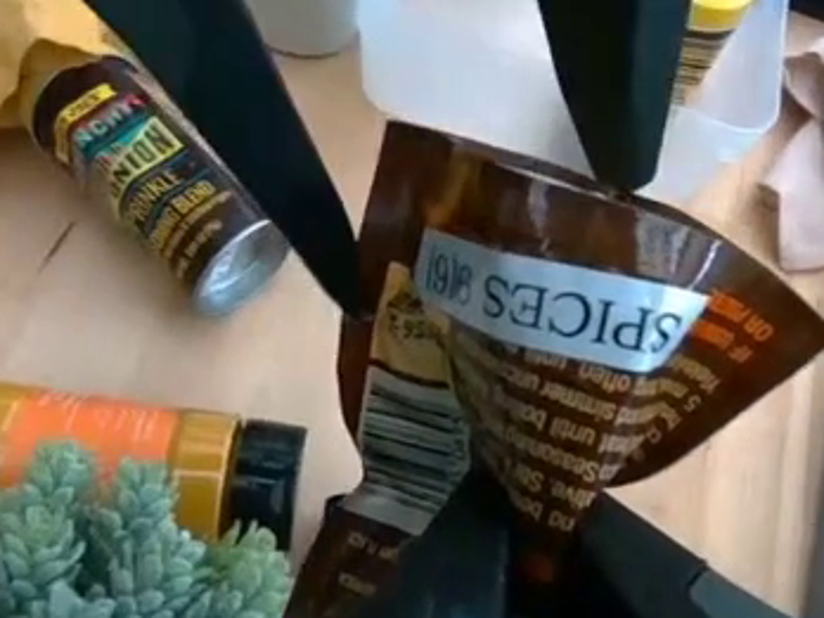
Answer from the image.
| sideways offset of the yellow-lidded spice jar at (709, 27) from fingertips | right 9 cm |
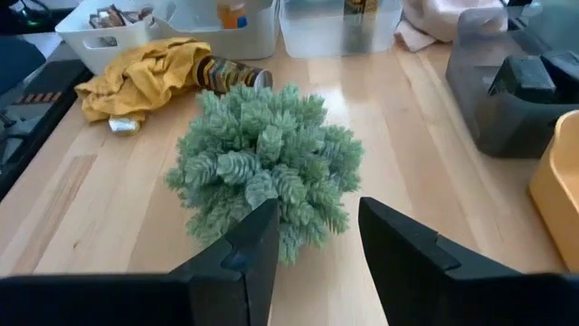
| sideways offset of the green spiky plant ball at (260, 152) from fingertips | left 3 cm |
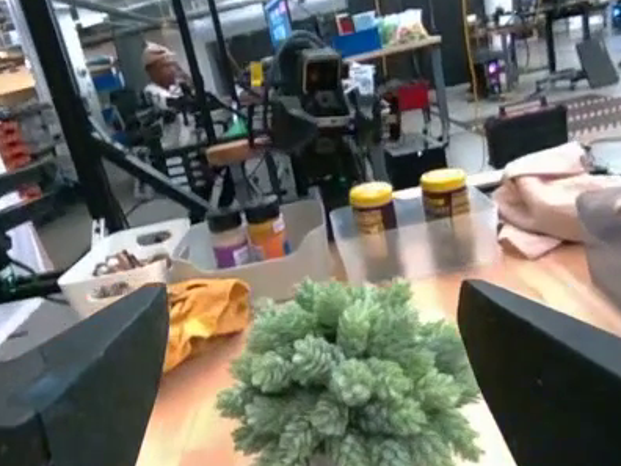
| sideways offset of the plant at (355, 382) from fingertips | right 3 cm |
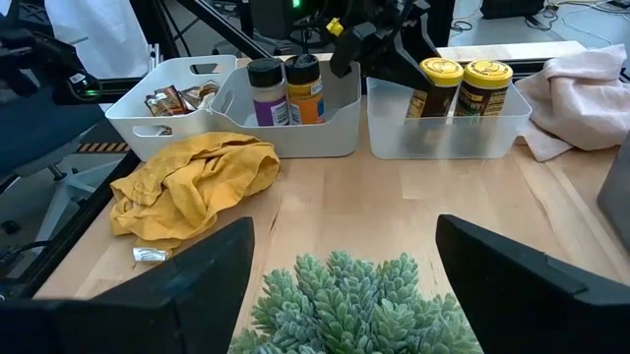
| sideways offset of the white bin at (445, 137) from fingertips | right 15 cm |
